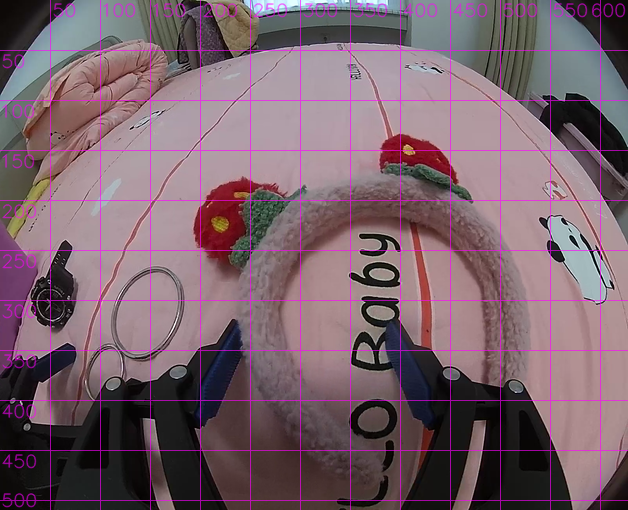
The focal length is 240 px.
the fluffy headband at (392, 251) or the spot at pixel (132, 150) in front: The fluffy headband at (392, 251)
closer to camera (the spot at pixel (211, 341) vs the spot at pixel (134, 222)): The spot at pixel (211, 341)
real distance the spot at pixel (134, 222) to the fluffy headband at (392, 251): 24.3 centimetres
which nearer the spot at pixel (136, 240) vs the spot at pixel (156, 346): The spot at pixel (156, 346)
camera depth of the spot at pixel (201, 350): 8.8 centimetres
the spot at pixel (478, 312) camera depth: 11.3 centimetres
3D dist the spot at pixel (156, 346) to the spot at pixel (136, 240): 11.5 centimetres
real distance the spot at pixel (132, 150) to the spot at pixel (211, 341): 44.8 centimetres
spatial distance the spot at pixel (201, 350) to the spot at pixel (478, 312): 14.2 centimetres
